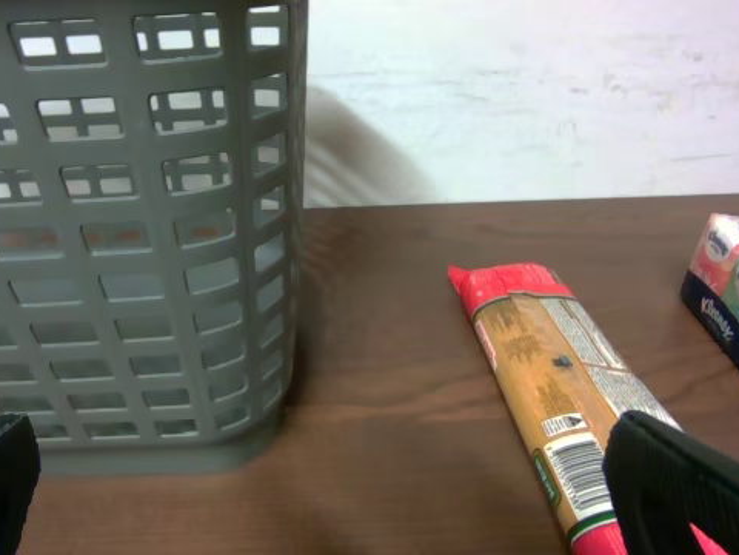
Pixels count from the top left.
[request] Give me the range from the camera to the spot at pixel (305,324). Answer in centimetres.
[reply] 41.7 cm
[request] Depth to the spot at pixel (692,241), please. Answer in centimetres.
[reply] 54.2 cm
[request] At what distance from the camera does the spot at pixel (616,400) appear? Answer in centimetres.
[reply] 30.1 cm
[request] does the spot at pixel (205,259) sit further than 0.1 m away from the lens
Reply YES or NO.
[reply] YES
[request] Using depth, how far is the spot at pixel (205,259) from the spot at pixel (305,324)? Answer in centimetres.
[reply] 22.5 cm
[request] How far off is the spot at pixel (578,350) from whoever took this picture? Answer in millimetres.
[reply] 338 mm
